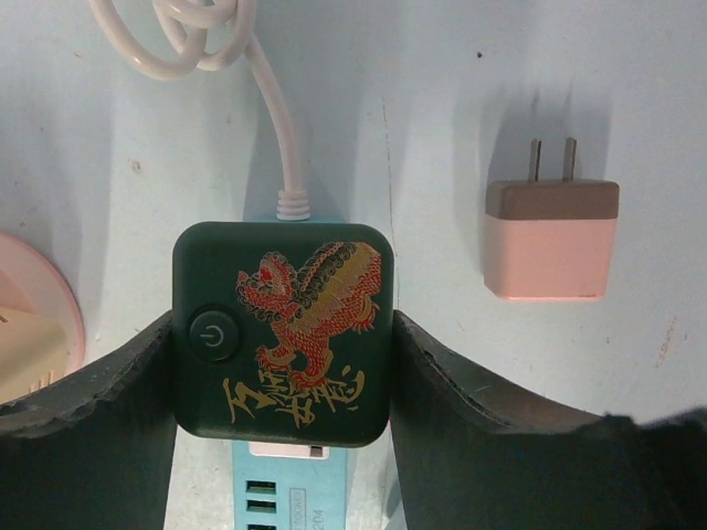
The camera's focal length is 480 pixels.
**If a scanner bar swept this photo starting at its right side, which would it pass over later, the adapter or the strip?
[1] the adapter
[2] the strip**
2

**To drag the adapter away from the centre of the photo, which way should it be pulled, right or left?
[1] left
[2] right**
2

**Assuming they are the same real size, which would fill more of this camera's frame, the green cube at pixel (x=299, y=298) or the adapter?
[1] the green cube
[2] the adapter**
1

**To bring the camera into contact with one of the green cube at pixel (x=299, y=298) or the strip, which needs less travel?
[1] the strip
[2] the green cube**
2

